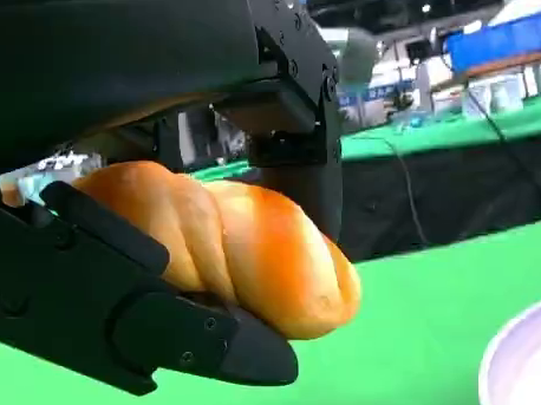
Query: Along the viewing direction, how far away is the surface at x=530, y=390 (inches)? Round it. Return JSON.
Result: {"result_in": 7}
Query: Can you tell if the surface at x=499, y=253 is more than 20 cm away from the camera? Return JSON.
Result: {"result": true}
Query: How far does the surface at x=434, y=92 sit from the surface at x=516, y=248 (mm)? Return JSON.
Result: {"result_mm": 945}
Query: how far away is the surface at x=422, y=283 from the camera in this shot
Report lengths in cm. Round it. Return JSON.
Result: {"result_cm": 35}
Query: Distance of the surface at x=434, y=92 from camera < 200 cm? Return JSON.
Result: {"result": true}
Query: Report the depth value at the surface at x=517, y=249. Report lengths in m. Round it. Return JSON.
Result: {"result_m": 0.37}
